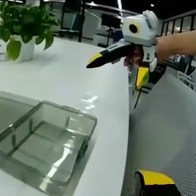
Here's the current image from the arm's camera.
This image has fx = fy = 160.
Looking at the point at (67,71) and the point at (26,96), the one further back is the point at (67,71).
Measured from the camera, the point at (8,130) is 0.206 m away.
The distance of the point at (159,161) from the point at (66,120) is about 0.196 m.
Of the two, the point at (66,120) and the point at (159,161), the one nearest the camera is the point at (159,161).
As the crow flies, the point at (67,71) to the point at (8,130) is 0.486 m.
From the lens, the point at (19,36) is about 0.591 m away.
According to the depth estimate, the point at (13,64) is 0.609 m from the camera.
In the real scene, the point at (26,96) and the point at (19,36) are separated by 0.358 m, point to point.
